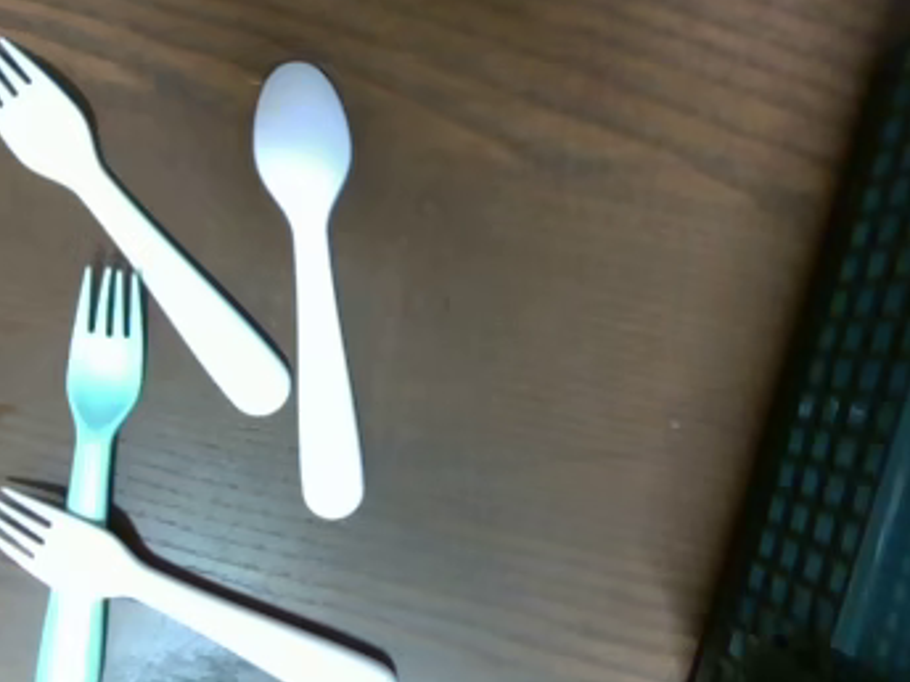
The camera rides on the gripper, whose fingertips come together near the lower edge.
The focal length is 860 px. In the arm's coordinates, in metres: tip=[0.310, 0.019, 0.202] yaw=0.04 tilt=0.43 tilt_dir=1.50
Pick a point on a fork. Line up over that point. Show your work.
Fork: pixel (38, 117)
Where the gripper would land: (294, 450)
Error right in the image: about -0.088 m
Error up in the image: about 0.115 m
Image right, in the arm's axes = (cos(yaw), sin(yaw)) = (cos(0.04), sin(0.04)) = (0.999, 0.040)
Image up, in the arm's axes = (-sin(yaw), cos(yaw)) = (-0.040, 0.999)
Move = error right * image right + error up * image up = -0.088 * (0.999, 0.040) + 0.115 * (-0.040, 0.999) = (-0.093, 0.111) m
Target = tip + move = (0.310, 0.019) + (-0.093, 0.111) = (0.217, 0.130) m
Distance to move = sqrt((-0.093)^2 + 0.111^2) = 0.145 m
Lined up already (within 0.02 m)? 0.145 >= 0.02, so no
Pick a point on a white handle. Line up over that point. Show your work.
White handle: pixel (231, 347)
Where the gripper would land: (294, 450)
Error right in the image: about -0.022 m
Error up in the image: about 0.037 m
Image right, in the arm's axes = (cos(yaw), sin(yaw)) = (cos(0.04), sin(0.04)) = (0.999, 0.040)
Image up, in the arm's axes = (-sin(yaw), cos(yaw)) = (-0.040, 0.999)
Move = error right * image right + error up * image up = -0.022 * (0.999, 0.040) + 0.037 * (-0.040, 0.999) = (-0.023, 0.036) m
Target = tip + move = (0.310, 0.019) + (-0.023, 0.036) = (0.287, 0.055) m
Distance to move = sqrt((-0.023)^2 + 0.036^2) = 0.043 m
Lined up already (within 0.02 m)? 0.043 >= 0.02, so no
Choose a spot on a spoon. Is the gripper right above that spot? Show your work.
Spoon: pixel (302, 141)
Where the gripper would land: (294, 450)
Error right in the image: about 0.002 m
Error up in the image: about 0.108 m
Image right, in the arm's axes = (cos(yaw), sin(yaw)) = (cos(0.04), sin(0.04)) = (0.999, 0.040)
Image up, in the arm's axes = (-sin(yaw), cos(yaw)) = (-0.040, 0.999)
Move = error right * image right + error up * image up = 0.002 * (0.999, 0.040) + 0.108 * (-0.040, 0.999) = (-0.002, 0.108) m
Target = tip + move = (0.310, 0.019) + (-0.002, 0.108) = (0.308, 0.127) m
Distance to move = sqrt((-0.002)^2 + 0.108^2) = 0.108 m
Lined up (within 0.02 m)? 0.108 >= 0.02, so no
